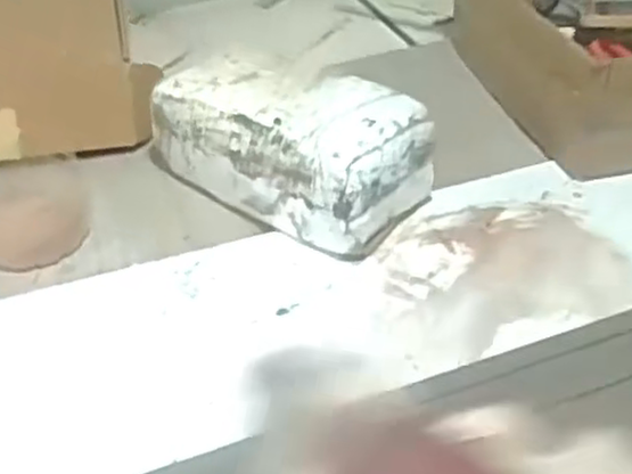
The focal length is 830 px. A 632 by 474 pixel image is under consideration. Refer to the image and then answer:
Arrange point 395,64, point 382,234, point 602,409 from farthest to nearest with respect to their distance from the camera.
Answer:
1. point 395,64
2. point 382,234
3. point 602,409

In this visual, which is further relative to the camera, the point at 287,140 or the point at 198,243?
the point at 198,243

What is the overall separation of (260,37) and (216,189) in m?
0.428

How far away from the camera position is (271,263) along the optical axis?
0.694 metres

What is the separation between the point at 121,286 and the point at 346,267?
0.187 metres

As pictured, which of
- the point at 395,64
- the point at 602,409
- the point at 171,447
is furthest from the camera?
the point at 395,64

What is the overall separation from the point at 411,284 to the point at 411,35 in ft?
1.660

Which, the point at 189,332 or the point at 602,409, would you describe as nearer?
the point at 602,409

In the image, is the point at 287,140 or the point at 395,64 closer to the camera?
the point at 287,140

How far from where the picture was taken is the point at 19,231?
2.347 feet

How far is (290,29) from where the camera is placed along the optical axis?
1136 mm

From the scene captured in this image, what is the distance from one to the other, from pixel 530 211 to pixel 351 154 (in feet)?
0.682

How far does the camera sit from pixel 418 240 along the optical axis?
2.354 ft

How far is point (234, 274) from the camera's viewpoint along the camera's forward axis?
2.251ft

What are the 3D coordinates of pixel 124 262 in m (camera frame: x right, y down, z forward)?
(-0.164, 0.022, 0.705)

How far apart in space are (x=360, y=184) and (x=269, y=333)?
0.441 ft

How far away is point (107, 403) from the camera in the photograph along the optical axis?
594 millimetres

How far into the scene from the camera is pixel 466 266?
2.274ft

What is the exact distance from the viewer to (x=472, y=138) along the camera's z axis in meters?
0.839

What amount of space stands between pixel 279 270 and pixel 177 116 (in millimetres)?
178

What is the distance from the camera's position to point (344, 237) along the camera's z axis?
2.204 ft

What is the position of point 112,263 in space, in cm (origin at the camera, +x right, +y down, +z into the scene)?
(-17.4, 2.3, 70.1)

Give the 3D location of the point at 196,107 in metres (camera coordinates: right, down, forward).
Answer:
(-0.105, -0.113, 0.722)
